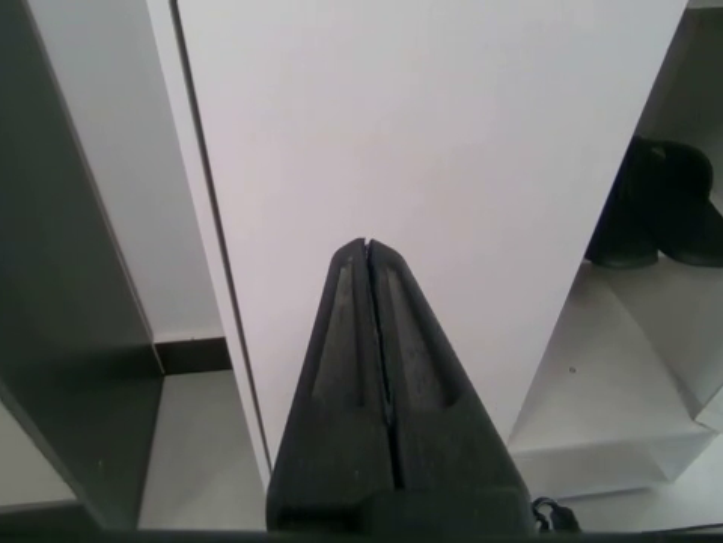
The black slippers located at 668,204 vs the point at 338,104: how much deeper into the scene is the first?
A: 12 centimetres
B: 22 centimetres
C: 39 centimetres
D: 7 centimetres

B

If you stretched a string from the point at 338,104 straight to the black slippers located at 668,204, how long would it be?
A: 125 centimetres
B: 68 centimetres
C: 37 centimetres

C

Determine whether the point at 681,385 or the point at 321,49 is closer to the camera.
A: the point at 681,385
B: the point at 321,49

B

